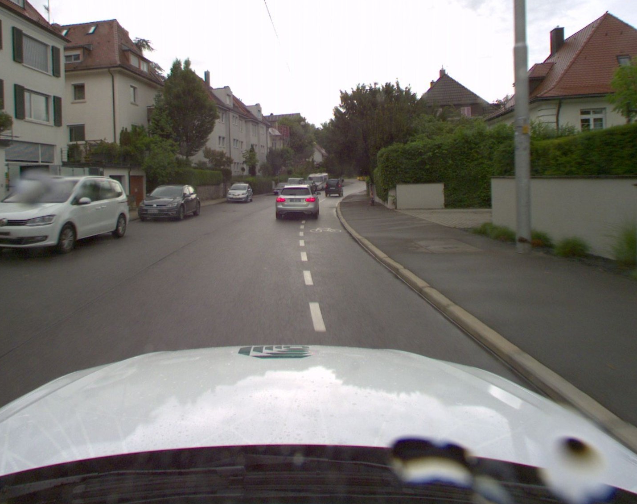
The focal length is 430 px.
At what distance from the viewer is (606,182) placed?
783 cm

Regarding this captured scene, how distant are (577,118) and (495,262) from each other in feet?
71.0

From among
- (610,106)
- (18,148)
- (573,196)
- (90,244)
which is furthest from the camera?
(610,106)

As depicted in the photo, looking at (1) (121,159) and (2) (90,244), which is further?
(1) (121,159)

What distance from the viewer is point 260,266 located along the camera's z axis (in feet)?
25.3

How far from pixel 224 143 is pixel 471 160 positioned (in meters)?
33.6

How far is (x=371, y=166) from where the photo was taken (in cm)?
2991

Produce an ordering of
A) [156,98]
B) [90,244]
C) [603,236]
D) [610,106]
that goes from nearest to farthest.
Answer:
1. [603,236]
2. [90,244]
3. [610,106]
4. [156,98]

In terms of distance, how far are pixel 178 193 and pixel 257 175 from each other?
1325 inches

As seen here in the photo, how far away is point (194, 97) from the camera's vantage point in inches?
1253

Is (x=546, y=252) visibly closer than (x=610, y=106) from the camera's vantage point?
Yes

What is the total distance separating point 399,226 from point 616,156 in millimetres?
6248

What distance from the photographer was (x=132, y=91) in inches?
1242

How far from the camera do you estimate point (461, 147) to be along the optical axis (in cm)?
2144

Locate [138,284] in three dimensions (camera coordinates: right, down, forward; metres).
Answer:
(-2.62, 0.46, 6.12)

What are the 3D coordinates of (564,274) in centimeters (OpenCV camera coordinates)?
(334, 24, 656)

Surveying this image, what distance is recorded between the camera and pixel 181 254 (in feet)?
28.9

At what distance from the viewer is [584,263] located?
7.39 metres

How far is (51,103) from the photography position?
22.3 metres

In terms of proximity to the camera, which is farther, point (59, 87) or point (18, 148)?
point (59, 87)

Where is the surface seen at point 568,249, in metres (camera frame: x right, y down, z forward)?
(4.26, -0.10, 8.15)

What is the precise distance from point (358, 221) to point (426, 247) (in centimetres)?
701

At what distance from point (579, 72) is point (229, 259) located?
2540cm
